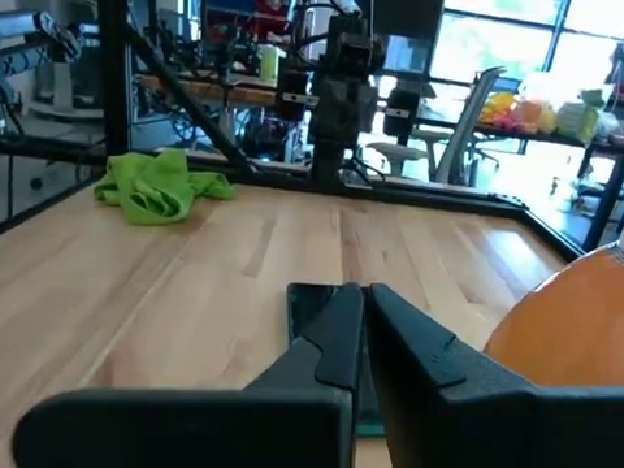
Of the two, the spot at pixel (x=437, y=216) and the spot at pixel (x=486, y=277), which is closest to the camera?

the spot at pixel (x=486, y=277)

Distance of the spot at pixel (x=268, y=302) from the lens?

roughly 423 mm

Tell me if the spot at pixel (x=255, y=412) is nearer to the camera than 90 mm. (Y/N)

Y

